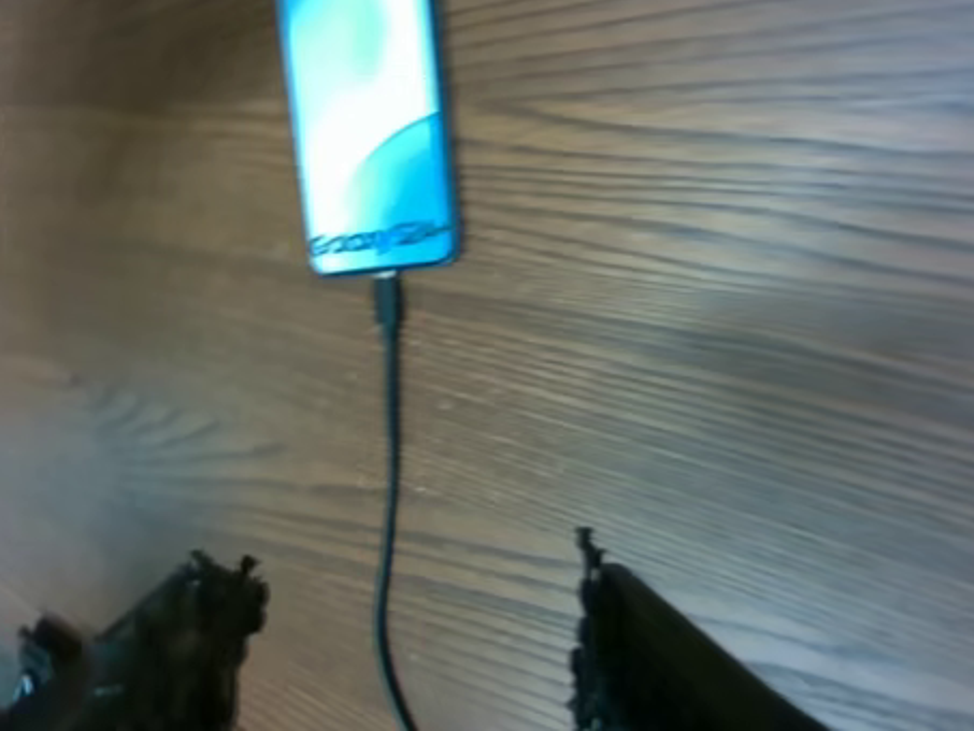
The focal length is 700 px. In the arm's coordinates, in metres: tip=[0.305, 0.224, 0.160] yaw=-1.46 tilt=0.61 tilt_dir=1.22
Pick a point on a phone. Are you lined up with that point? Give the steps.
Phone: pixel (355, 18)
Spot straight below the gripper: (688, 372)
Gap right in the picture ~ -0.134 m
Gap up in the picture ~ 0.131 m
Picture right, in the arm's axes = (cos(yaw), sin(yaw)) = (cos(-1.46), sin(-1.46)) = (0.111, -0.994)
Picture up, in the arm's axes = (-sin(yaw), cos(yaw)) = (0.994, 0.111)
Move = gap right * picture right + gap up * picture up = -0.134 * (0.111, -0.994) + 0.131 * (0.994, 0.111) = (0.115, 0.148) m
Goal = tip + move = (0.305, 0.224) + (0.115, 0.148) = (0.420, 0.372) m
Distance to move = sqrt(0.115**2 + 0.148**2) = 0.187 m
Lined up (within 0.02 m)? 0.187 >= 0.02, so no
